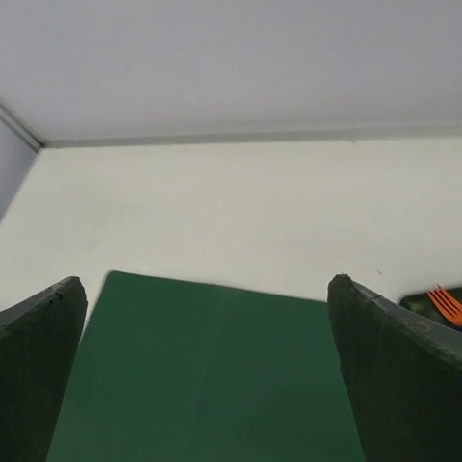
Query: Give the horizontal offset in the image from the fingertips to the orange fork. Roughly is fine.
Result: right 27 cm
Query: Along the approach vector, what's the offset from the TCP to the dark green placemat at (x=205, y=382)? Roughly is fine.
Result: roughly 12 cm
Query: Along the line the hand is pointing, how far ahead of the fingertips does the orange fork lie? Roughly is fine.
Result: roughly 15 cm
